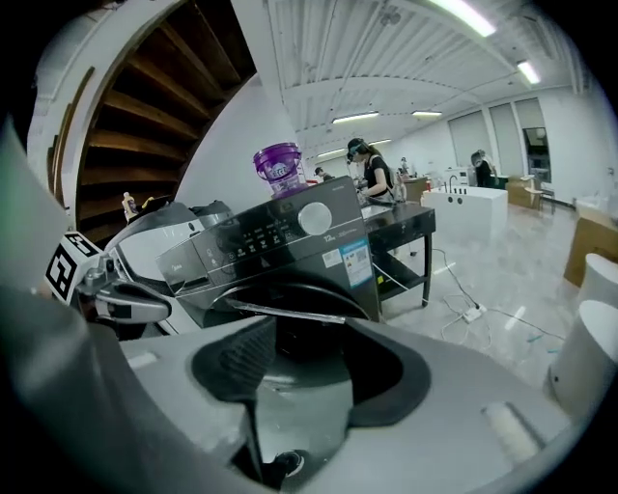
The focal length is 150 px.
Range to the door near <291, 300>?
29.5 cm
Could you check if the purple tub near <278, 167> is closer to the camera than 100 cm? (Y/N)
Y
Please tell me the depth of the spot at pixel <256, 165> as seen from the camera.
44.0 cm
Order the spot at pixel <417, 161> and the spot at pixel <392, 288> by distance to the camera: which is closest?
the spot at pixel <392, 288>
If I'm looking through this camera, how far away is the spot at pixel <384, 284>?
101.9 cm
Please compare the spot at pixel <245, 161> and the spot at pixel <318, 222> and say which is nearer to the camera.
the spot at pixel <318, 222>
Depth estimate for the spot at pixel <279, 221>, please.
28.3 cm
